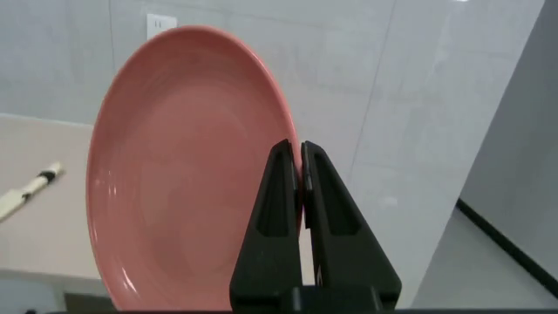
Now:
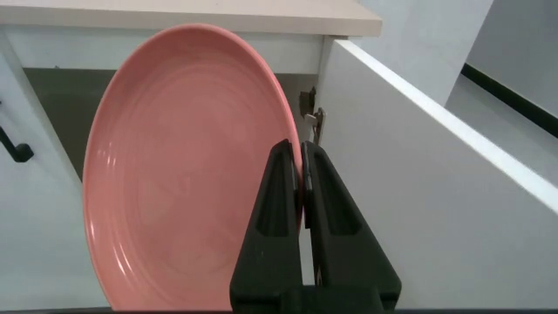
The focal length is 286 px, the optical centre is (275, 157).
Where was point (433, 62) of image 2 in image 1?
[424, 228]
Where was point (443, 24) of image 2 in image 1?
[430, 200]
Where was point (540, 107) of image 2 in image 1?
[537, 262]
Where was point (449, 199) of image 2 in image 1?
out of view
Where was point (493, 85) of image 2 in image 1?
[490, 228]
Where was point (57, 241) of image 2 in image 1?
out of view
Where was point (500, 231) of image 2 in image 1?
out of view
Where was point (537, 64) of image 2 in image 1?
[528, 218]
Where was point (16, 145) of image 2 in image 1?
out of view
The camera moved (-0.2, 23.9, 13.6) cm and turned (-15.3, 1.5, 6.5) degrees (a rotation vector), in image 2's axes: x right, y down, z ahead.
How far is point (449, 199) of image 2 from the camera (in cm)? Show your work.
Match in image 1: out of view, so can't triangulate
Depth ~ 18.1 cm
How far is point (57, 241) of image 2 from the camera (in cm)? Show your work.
Match in image 1: out of view, so can't triangulate
Depth ~ 55.3 cm
